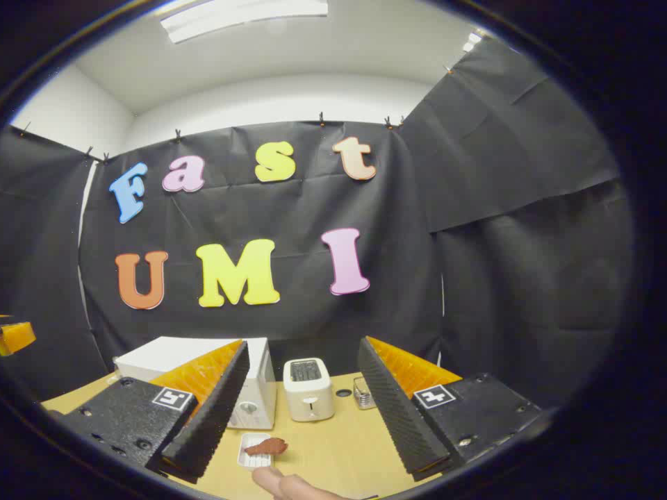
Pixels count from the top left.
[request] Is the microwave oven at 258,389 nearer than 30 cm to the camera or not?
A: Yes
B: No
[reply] B
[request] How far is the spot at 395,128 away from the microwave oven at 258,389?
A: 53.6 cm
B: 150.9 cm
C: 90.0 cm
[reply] B
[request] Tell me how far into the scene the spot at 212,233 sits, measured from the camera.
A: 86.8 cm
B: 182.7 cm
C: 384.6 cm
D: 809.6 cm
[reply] A
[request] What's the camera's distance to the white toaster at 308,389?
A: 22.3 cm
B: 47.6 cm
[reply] B
